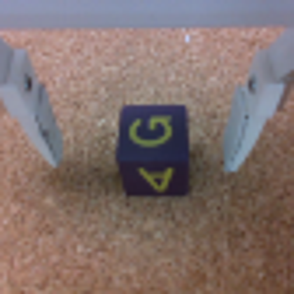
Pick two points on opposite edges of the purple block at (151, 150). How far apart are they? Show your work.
Physical size ≈ 3.3 cm
Opposite edges: (117, 150), (187, 150)
Apparent size = 187 - 117 = 70 px
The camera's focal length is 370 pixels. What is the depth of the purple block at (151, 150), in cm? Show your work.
Depth = focal length × physical size / apparent size = 370 × 3.3 / 70 = 17.4 cm
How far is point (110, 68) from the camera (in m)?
0.267
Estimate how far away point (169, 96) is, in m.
0.249
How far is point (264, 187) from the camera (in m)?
0.213
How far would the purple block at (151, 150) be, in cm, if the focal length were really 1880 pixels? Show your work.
Depth = focal length × physical size / apparent size = 1880 × 3.3 / 70 = 88.6 cm
